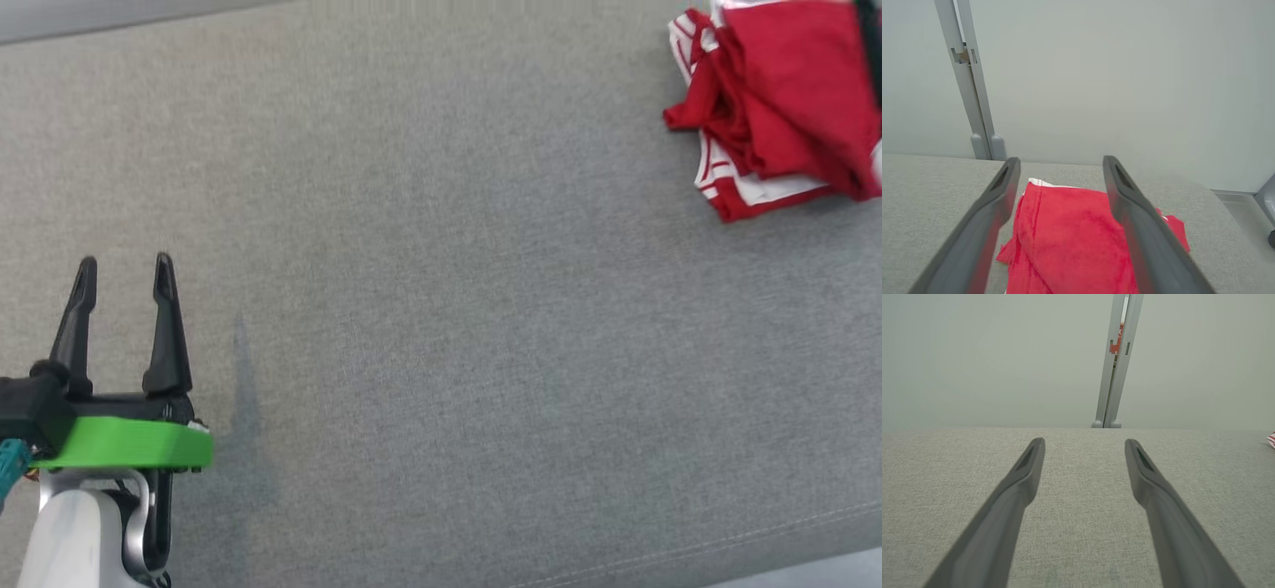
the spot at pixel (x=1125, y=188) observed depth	9.1 centimetres
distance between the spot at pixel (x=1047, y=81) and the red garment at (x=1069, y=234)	41.4 centimetres
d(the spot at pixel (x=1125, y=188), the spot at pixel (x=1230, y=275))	30.6 centimetres
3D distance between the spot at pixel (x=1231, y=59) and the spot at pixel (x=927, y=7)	73.6 centimetres
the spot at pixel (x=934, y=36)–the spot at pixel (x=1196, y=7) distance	61.1 centimetres
